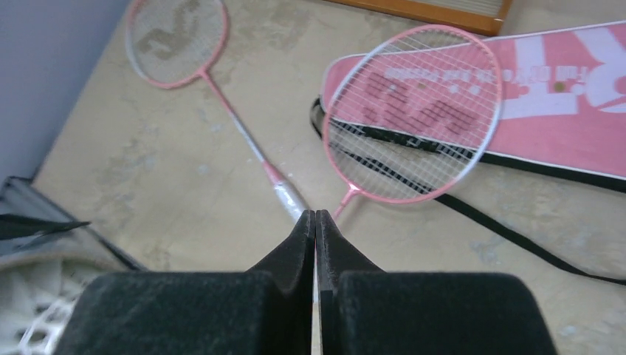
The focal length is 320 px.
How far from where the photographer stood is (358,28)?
479mm

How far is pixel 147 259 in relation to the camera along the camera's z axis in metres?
0.509

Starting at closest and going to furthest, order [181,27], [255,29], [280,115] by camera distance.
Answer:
[280,115] < [255,29] < [181,27]

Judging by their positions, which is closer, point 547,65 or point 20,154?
point 547,65

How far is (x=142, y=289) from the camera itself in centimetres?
3.3

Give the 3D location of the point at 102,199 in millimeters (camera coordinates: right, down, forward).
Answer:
(-381, 29, 559)

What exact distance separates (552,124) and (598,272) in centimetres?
16.8

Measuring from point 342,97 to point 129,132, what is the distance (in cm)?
39.4

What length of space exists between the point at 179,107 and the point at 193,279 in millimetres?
577

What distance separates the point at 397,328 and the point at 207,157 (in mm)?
518

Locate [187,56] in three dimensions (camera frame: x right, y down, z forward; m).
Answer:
(-0.230, -0.221, 0.558)

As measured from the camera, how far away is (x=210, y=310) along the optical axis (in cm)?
3.2

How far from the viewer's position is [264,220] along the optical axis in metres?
0.465

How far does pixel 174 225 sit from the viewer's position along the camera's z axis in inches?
19.93

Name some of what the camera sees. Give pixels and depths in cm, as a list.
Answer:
- pink SPORT bag (568, 112): 35.0 cm

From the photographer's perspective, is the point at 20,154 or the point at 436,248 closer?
the point at 436,248

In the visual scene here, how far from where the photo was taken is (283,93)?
0.494m

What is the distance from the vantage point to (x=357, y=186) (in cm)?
40.5
